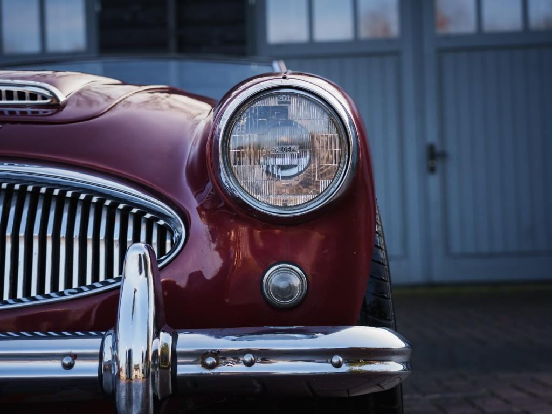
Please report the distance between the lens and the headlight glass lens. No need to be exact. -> 1.4 meters.
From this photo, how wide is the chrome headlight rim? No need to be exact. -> 0.2 meters.
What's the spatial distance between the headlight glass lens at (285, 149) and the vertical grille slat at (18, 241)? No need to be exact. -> 0.4 meters.
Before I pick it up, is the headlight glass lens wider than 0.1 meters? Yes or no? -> Yes.
